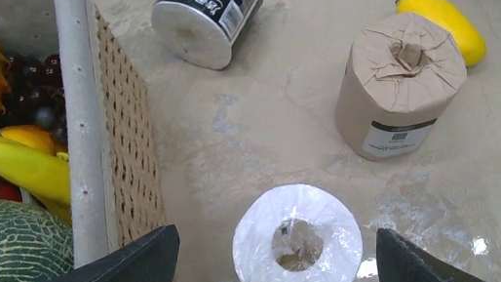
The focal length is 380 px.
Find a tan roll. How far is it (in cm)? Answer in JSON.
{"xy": [405, 66], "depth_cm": 35.6}
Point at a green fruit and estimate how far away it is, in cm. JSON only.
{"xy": [24, 242], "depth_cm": 20.5}
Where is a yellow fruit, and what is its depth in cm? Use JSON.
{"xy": [441, 11], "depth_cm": 44.2}
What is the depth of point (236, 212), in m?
0.407
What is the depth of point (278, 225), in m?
0.294
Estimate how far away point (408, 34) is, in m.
0.349
